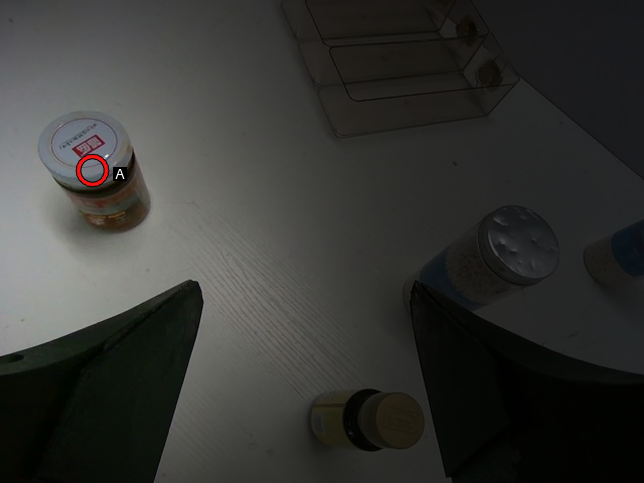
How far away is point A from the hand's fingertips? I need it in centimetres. ~22.3cm
